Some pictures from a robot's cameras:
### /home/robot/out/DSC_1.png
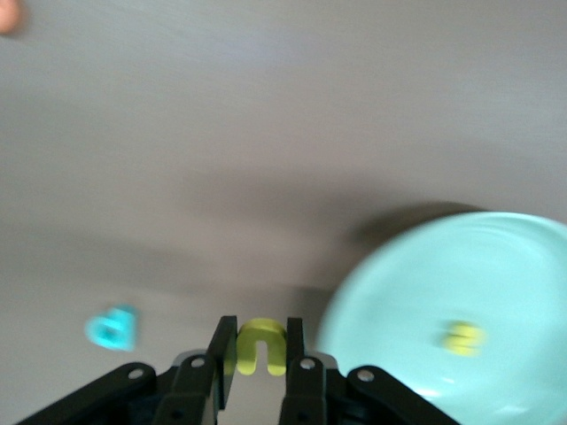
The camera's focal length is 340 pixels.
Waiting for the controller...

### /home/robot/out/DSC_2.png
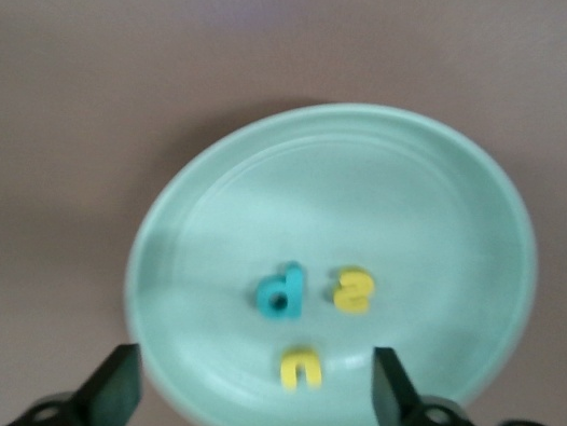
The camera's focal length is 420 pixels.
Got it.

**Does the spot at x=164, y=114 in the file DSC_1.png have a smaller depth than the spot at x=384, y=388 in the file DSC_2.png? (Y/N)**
N

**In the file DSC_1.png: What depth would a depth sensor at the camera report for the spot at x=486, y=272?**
roughly 0.232m

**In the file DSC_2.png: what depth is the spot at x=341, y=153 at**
roughly 0.193m

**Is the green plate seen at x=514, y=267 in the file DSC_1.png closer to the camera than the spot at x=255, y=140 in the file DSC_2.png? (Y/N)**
N

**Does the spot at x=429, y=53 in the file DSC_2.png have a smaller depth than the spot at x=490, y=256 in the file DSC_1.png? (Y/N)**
Y

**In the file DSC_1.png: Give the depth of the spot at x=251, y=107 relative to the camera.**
roughly 0.203m

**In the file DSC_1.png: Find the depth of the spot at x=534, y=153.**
roughly 0.218m

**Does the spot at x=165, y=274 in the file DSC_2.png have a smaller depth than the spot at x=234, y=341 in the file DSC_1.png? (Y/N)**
N

